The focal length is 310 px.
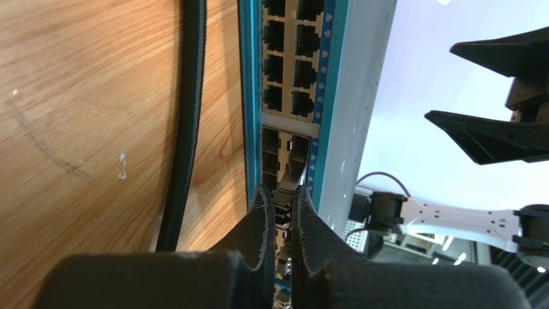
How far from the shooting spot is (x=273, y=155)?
0.17 meters

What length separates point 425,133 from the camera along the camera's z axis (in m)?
0.78

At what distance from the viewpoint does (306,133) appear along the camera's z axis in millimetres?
149

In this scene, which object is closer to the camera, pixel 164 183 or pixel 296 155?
pixel 164 183

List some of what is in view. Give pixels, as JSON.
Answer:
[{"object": "black cable", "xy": [187, 108]}, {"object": "small black plug", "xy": [290, 182]}]

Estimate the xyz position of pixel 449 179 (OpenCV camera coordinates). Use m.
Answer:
(0.470, 0.066, 0.819)

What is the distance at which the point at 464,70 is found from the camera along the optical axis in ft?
2.20

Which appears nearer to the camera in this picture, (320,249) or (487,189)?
(320,249)

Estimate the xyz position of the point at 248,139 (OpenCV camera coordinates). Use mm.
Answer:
(-13, -8, 161)

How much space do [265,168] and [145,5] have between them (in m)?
0.10

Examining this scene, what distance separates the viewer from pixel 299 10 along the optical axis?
119 mm

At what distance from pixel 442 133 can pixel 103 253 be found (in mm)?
822

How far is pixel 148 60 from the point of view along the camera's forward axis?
89 mm

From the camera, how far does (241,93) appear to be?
148 millimetres

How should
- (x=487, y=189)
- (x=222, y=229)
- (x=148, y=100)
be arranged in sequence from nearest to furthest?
(x=148, y=100), (x=222, y=229), (x=487, y=189)

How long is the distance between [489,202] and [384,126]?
34.4 cm

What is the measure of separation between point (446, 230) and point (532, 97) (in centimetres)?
34.1

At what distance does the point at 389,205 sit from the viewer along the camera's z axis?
25.21 inches
